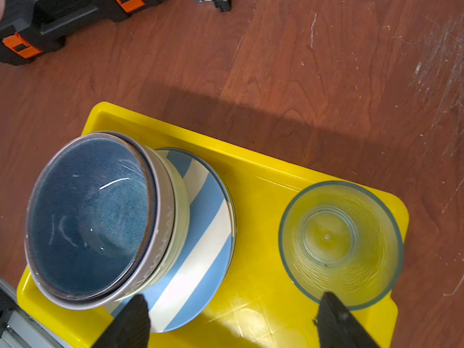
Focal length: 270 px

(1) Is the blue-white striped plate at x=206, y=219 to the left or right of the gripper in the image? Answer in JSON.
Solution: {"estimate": "left"}
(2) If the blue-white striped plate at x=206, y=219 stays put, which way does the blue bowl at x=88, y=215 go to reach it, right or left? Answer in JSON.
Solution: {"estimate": "right"}
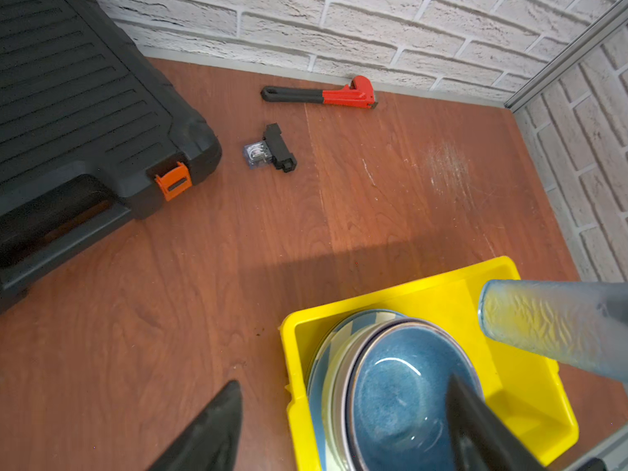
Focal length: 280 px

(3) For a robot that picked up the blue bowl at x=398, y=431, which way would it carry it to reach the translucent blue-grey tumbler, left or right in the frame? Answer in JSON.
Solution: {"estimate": "right"}
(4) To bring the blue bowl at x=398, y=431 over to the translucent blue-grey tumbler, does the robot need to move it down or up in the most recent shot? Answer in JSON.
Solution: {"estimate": "up"}
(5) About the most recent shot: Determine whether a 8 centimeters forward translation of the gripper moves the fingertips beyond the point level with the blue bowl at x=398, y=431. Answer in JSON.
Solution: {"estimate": false}
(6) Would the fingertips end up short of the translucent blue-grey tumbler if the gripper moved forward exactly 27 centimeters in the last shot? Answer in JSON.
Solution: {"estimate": false}
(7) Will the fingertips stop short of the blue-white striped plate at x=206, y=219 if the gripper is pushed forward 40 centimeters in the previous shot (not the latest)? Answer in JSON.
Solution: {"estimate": false}
